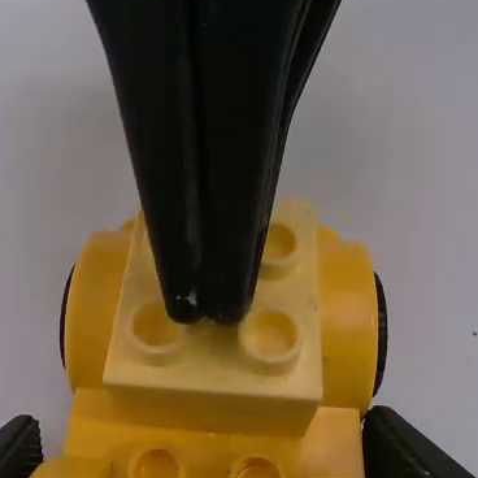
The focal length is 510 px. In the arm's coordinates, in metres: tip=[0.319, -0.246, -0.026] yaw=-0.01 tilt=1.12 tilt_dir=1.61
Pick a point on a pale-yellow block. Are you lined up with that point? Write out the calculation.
Pale-yellow block: at (212, 381)
Where the gripper would land if lowered straight down: (199, 440)
Offset right in the image ≈ 0.005 m
Offset up in the image ≈ 0.000 m
Image right, in the arm's axes = (cos(yaw), sin(yaw)) = (cos(-0.01), sin(-0.01)) = (1.000, -0.010)
Image up, in the arm's axes = (-sin(yaw), cos(yaw)) = (0.010, 1.000)
Move = offset right · image right + offset up · image up = 0.005 · (1.000, -0.010) + 0.000 · (0.010, 1.000) = (0.005, 0.000) m
New position = tip + move = (0.319, -0.246) + (0.005, 0.000) = (0.324, -0.246) m
Length of the move = √(0.005² + 0.000²) = 0.005 m
Lined up (within 0.02 m)? 0.005 < 0.02, so yes
